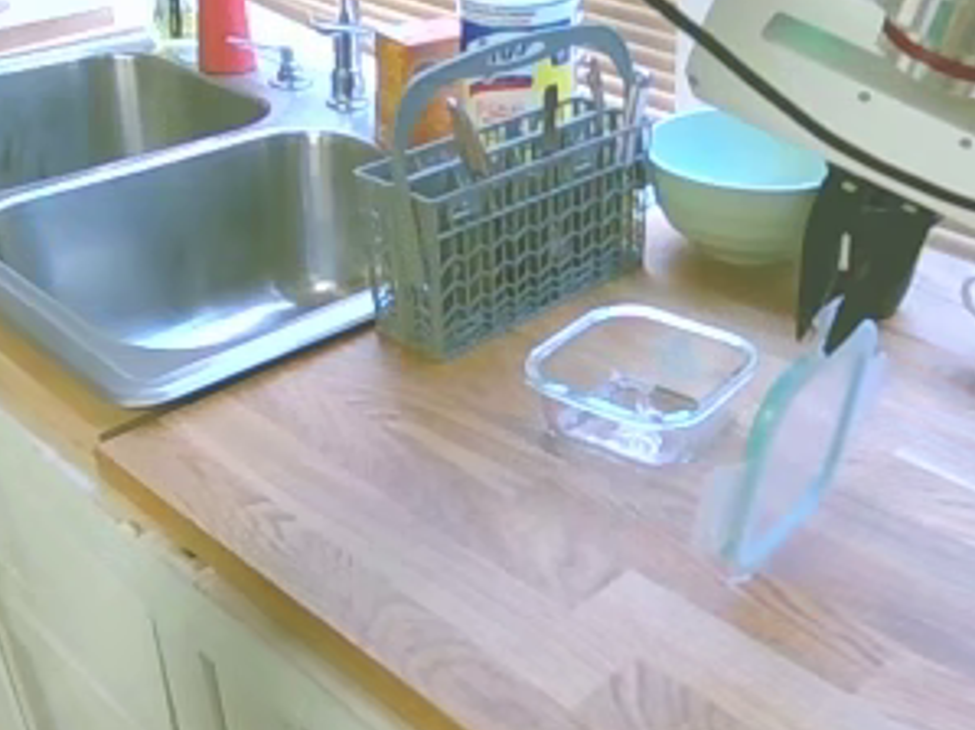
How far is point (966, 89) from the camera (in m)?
0.492
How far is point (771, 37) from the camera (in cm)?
51.6
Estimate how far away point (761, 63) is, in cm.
52.3
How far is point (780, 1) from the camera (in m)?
0.505
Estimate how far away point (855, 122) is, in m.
0.517
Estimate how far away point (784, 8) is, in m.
0.509
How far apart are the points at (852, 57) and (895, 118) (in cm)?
3.0
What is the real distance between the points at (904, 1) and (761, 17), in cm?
7.0
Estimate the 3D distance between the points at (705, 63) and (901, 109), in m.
0.085
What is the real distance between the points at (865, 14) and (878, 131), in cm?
4.9
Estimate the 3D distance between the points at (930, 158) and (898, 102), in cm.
2.6
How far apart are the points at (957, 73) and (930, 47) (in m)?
0.014
